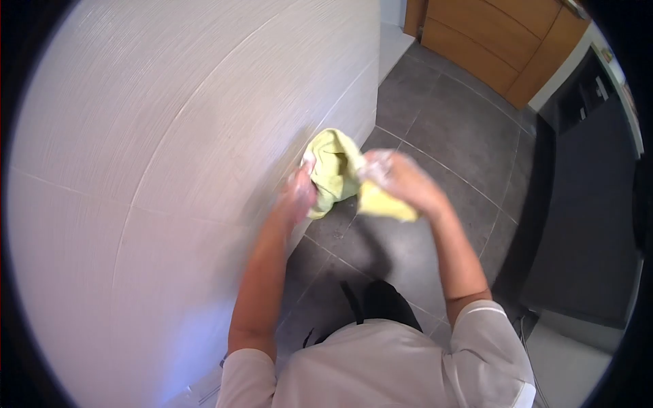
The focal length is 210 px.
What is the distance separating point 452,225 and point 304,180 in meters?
0.23

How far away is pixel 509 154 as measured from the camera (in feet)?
2.65

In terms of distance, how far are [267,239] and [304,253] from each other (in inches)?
24.36

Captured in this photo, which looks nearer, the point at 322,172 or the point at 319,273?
the point at 322,172

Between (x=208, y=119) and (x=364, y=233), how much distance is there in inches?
30.15

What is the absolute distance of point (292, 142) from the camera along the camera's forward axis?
0.42 meters

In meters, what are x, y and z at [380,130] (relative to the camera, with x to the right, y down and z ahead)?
(0.241, -0.352, 0.918)

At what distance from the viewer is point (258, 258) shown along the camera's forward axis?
11.62 inches

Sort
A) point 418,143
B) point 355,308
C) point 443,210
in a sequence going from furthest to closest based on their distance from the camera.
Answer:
1. point 418,143
2. point 355,308
3. point 443,210

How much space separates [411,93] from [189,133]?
1093mm

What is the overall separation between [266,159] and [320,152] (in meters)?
0.10

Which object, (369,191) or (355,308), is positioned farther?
(355,308)

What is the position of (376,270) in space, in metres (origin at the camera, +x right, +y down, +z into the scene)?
(0.201, 0.278, 0.851)

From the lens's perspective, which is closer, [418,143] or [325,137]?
[325,137]

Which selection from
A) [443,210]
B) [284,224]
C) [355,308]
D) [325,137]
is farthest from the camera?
[355,308]

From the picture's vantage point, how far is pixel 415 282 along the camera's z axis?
828 mm

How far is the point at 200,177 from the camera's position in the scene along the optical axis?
9.95 inches

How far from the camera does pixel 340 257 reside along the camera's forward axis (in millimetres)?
879

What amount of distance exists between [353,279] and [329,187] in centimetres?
57.6

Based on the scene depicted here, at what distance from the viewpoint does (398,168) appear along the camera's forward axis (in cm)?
26.1

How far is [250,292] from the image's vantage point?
28.6 cm

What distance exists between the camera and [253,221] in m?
0.44

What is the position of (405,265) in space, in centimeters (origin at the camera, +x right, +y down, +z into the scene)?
(32.9, 25.6, 83.6)
